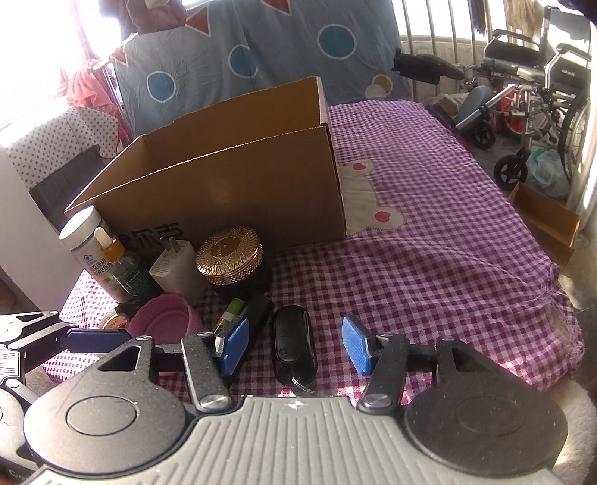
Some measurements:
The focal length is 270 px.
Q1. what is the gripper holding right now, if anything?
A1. it isn't holding anything, its fingers are open.

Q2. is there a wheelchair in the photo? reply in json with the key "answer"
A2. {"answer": "yes"}

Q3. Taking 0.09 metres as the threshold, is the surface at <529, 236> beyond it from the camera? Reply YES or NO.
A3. YES

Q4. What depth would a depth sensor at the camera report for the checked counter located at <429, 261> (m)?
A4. Depth: 0.201 metres.

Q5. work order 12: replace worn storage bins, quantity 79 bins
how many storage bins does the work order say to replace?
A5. the work order says to replace 79 bins.

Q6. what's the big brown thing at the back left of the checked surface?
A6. an open cardboard box

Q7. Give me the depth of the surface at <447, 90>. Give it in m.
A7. 1.273 metres.

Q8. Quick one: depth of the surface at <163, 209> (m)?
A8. The surface at <163, 209> sits about 0.230 metres away.

